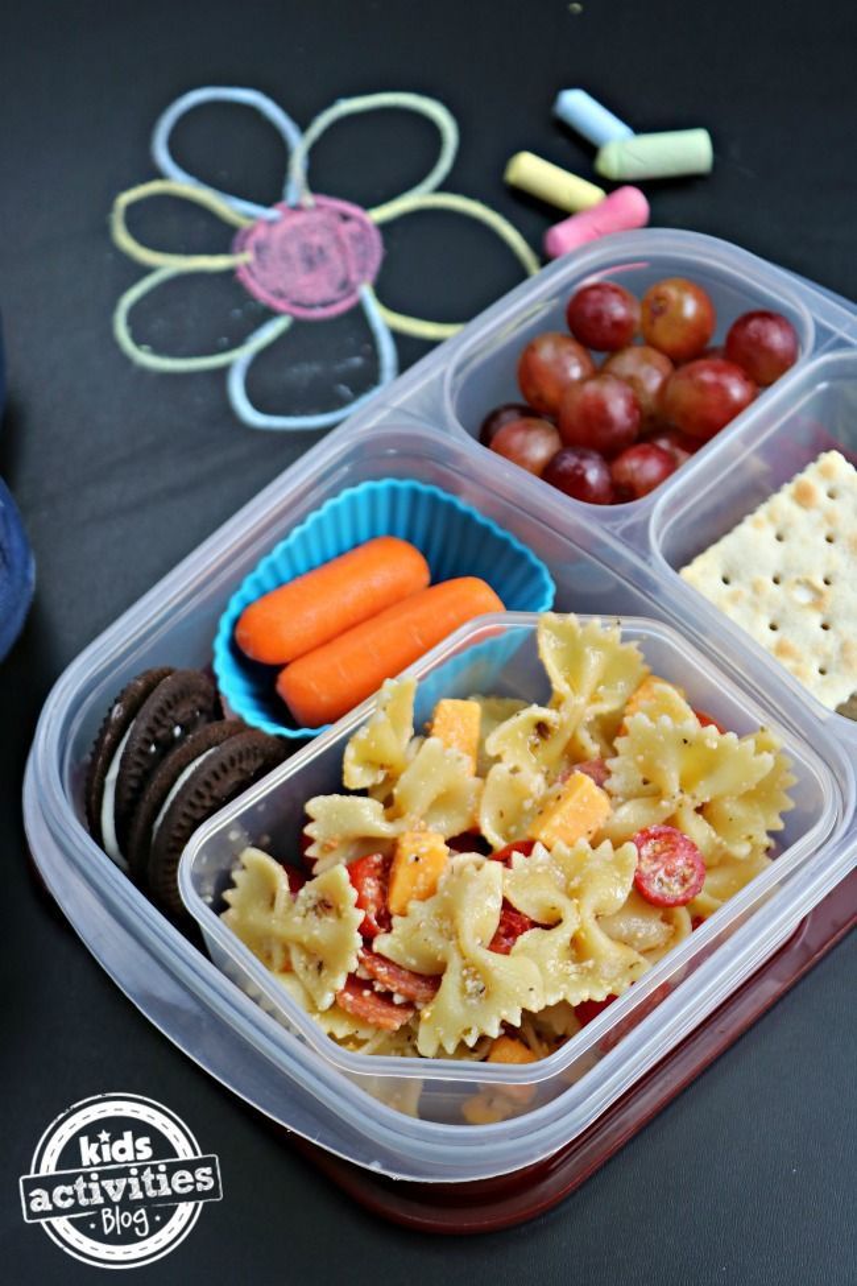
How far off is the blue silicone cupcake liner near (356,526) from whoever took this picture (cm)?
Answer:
I'd estimate 57.6 centimetres.
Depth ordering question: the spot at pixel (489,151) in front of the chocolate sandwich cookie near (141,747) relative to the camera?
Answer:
No.
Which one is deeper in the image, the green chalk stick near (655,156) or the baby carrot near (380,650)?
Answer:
The green chalk stick, by depth.
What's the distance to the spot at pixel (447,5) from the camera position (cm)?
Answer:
Its depth is about 67.8 centimetres.
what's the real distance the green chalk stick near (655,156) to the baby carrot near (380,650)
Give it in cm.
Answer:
Roughly 17.6 centimetres.
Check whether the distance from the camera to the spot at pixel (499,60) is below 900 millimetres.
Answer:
Yes.
